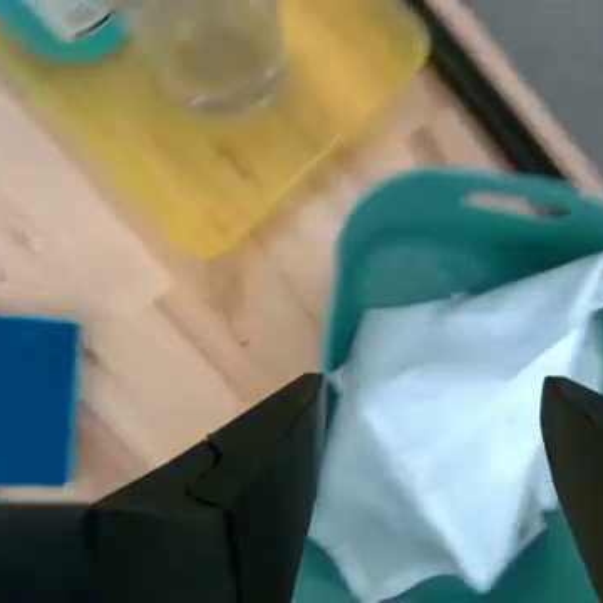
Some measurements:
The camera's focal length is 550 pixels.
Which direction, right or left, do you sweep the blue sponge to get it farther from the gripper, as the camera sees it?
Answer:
Left
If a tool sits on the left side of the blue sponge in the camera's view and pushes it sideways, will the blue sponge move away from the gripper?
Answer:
No
